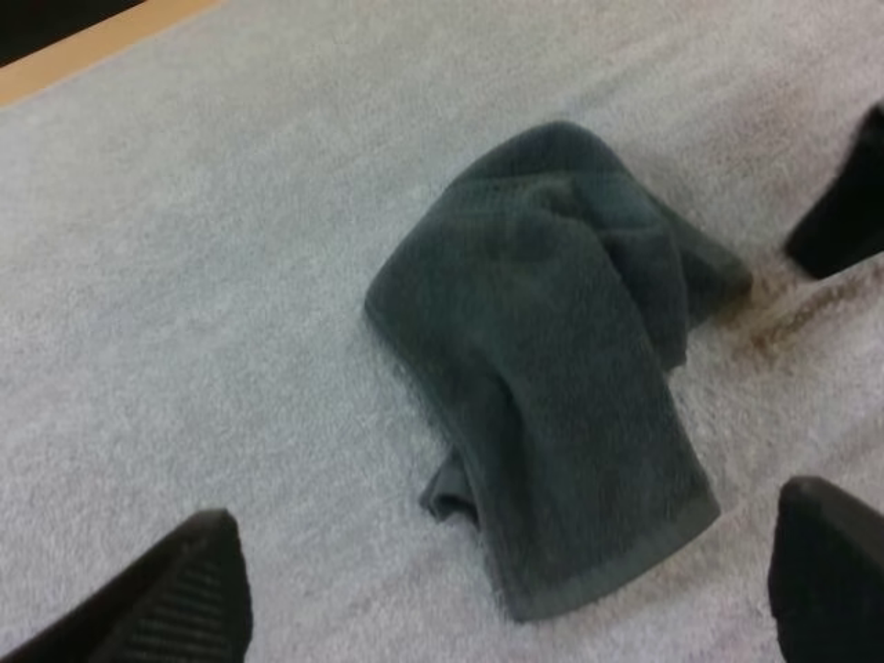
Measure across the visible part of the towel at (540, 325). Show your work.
Physical size: about 21.4 cm
Edges: (442, 194), (697, 534)
Size in the image = sqrt((697 - 442)^2 + (534 - 194)^2) = 425 px
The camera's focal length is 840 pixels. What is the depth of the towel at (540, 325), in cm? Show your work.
Distance from the camera = focal length * physical size / size in the image = 840 * 21.4 / 425 = 42.3 cm
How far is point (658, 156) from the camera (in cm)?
48.9
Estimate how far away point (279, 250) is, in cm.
48.3
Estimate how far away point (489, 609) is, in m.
0.371
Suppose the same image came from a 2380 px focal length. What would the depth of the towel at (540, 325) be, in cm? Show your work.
Distance from the camera = focal length * physical size / size in the image = 2380 * 21.4 / 425 = 119.8 cm
